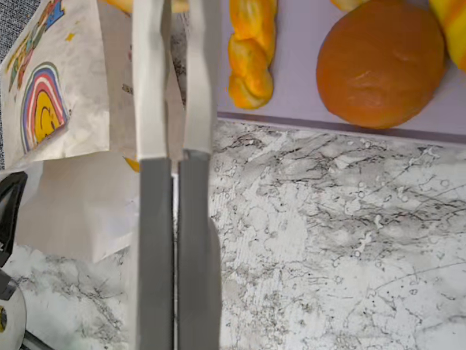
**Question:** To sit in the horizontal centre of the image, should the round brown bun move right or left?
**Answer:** left

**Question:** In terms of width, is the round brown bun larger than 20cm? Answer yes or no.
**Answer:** no

